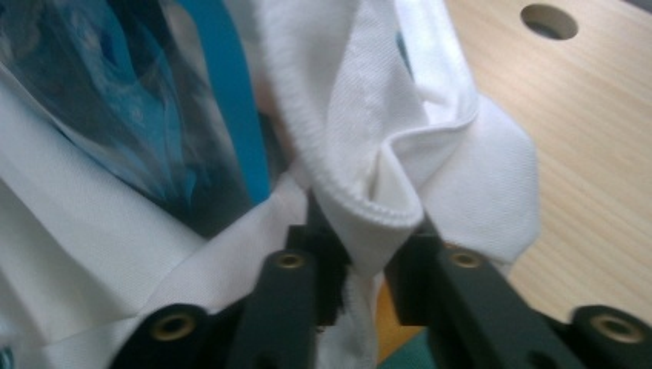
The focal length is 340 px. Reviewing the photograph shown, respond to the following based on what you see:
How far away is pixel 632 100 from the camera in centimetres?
24.3

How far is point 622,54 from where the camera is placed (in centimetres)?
26.4

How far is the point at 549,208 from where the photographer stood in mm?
205
